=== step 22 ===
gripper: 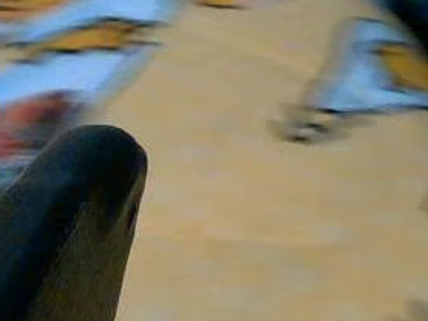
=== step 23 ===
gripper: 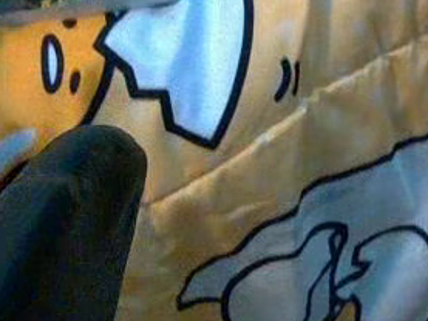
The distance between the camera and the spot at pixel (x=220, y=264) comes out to 0.394 meters.
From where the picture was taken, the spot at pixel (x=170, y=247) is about 0.369 meters away.
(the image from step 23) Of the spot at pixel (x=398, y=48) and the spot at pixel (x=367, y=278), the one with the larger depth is the spot at pixel (x=367, y=278).
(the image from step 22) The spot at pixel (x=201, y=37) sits 0.492 meters from the camera.
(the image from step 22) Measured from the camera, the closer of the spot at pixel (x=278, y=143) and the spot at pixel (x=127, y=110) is the spot at pixel (x=278, y=143).
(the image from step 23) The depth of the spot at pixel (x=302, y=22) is 0.336 meters.
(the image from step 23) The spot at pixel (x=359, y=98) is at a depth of 0.353 meters.
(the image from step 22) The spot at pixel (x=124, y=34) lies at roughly 0.528 meters from the camera.
